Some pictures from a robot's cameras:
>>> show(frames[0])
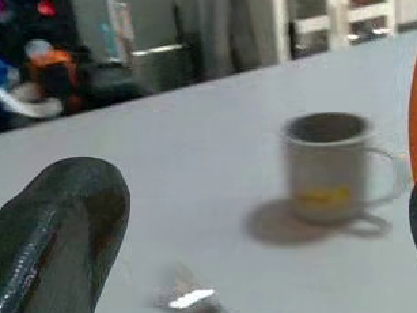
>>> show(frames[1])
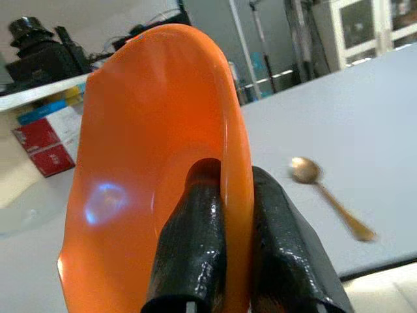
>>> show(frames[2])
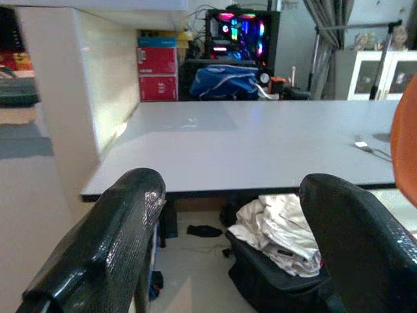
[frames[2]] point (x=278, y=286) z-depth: 0.86 m
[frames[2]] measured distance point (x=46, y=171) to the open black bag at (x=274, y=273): 0.75 m
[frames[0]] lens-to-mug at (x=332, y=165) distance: 0.44 m
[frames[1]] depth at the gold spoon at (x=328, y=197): 0.33 m
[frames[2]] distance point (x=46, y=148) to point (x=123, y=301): 0.56 m
